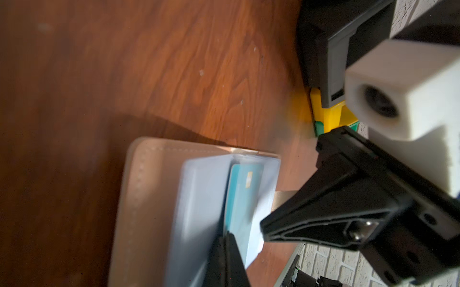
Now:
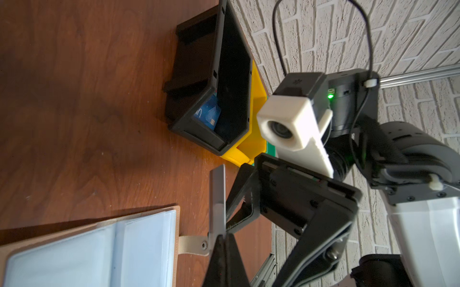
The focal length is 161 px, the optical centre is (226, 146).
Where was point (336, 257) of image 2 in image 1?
moved
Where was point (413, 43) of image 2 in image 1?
out of view
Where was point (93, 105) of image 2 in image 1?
out of view
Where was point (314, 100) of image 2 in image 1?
moved
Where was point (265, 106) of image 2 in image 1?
moved
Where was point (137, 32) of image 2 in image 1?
out of view
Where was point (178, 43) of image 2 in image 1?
out of view
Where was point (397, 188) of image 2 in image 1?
moved
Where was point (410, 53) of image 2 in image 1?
out of view
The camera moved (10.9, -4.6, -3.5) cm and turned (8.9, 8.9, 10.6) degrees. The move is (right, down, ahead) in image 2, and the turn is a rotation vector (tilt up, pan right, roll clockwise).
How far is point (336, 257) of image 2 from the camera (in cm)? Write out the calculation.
Same point in image 1: it moved, so can't triangulate
Estimated depth: about 13.6 cm
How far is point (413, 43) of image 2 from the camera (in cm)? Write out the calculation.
Same point in image 1: out of view, so can't triangulate
Estimated depth: about 54.7 cm
